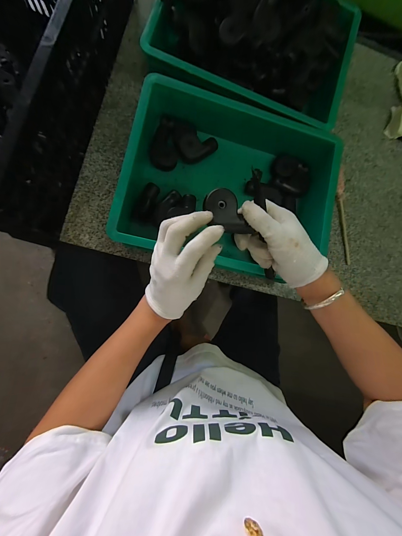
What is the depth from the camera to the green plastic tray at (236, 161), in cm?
40.4
